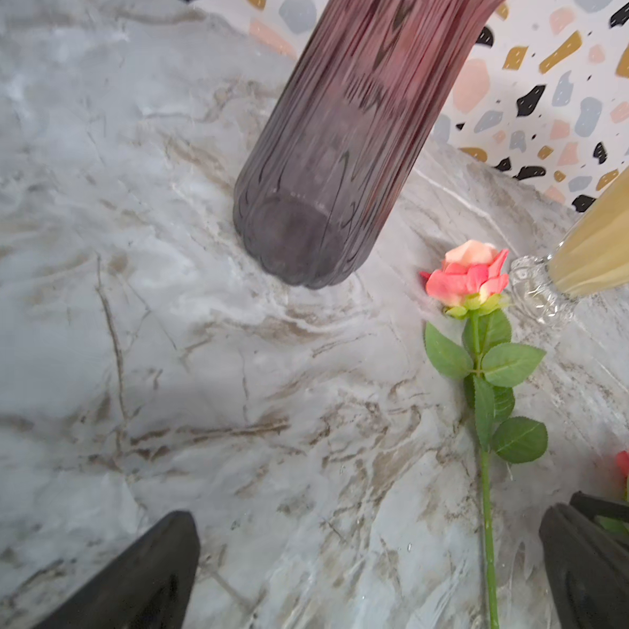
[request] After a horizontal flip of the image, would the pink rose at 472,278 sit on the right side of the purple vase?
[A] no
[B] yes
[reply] A
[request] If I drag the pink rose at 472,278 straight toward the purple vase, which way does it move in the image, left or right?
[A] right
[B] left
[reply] B
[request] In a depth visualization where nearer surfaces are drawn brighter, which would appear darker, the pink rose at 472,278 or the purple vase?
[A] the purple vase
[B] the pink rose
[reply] B
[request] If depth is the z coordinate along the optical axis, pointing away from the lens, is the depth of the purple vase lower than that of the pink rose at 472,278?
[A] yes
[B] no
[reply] A
